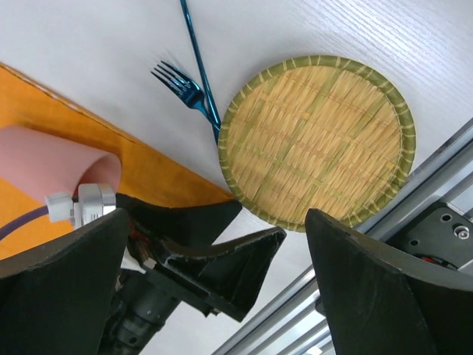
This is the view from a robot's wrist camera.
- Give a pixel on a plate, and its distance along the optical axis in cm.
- (317,144), 29.7 cm
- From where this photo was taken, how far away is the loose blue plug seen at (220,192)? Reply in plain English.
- There isn't a loose blue plug in this view.
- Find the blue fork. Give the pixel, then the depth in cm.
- (183,86), 30.9 cm
